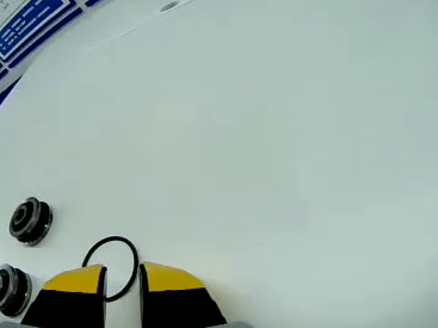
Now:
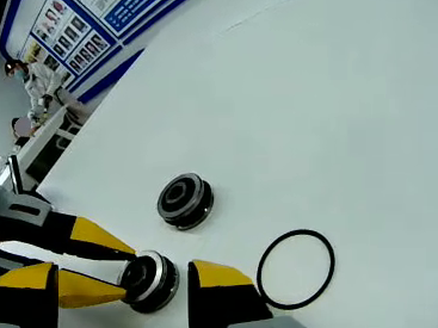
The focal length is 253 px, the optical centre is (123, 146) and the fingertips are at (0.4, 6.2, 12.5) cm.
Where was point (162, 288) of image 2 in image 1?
[16, 293]
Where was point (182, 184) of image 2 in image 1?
[24, 207]
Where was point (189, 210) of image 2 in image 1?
[29, 228]
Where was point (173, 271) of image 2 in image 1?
[25, 279]
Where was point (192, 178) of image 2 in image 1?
[32, 201]
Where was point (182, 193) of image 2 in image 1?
[24, 215]
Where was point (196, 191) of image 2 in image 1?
[34, 212]
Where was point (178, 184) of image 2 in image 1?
[22, 207]
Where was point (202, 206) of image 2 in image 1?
[41, 224]
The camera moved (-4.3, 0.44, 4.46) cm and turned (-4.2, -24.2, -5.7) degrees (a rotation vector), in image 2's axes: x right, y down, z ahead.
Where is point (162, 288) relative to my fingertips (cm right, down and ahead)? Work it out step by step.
In image 1: (16, 293)
Lens distortion: too large to triangulate
Depth ≈ 13.8 cm
Right of the camera ≈ 2.4 cm
Down from the camera ≈ 8.8 cm
Offset = (right, down, depth) - fingertips = (2.4, 8.8, 13.8) - (0.4, 6.2, 12.5) = (2.0, 2.6, 1.3) cm
Would the fingertips close on that exact spot? no
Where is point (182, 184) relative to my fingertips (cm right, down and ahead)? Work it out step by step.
In image 1: (24, 207)
Lens distortion: too large to triangulate
Depth ≈ 18.8 cm
Right of the camera = (x - centre x) × depth / focal length = (182 - 123) × 18.8 / 253 = 4.4 cm
Down from the camera = (y - centre y) × depth / focal length = (184 - 146) × 18.8 / 253 = 2.8 cm
Offset = (right, down, depth) - fingertips = (4.4, 2.8, 18.8) - (0.4, 6.2, 12.5) = (4.0, -3.4, 6.3) cm
Would the fingertips close on that exact spot? no
